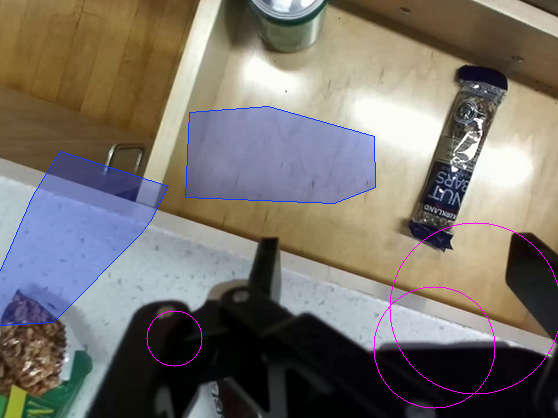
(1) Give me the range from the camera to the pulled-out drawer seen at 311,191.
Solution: 37.7 cm
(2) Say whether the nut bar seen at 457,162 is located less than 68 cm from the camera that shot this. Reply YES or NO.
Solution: YES
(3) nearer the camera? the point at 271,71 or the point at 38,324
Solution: The point at 38,324
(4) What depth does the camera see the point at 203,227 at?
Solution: 25.7 cm
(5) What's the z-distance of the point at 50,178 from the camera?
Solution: 25.1 cm
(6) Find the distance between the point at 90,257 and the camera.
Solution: 22.8 cm
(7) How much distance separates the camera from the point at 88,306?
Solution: 23.2 cm
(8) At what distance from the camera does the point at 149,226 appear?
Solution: 22.6 cm
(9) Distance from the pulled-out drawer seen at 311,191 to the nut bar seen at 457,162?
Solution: 12.8 cm
